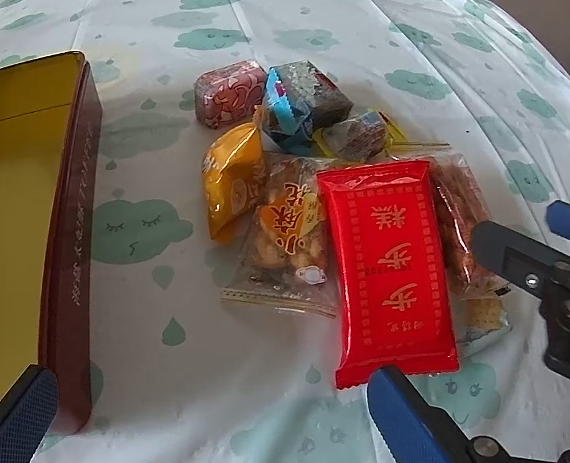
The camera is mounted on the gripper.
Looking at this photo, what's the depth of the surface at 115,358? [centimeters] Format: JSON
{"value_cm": 15.8}
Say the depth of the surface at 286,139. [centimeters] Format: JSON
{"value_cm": 22.3}
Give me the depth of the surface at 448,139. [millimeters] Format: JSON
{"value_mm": 280}
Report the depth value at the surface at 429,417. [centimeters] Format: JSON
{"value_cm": 8.1}
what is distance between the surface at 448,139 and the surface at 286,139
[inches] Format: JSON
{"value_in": 5.7}
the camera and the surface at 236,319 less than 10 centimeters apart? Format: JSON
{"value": false}
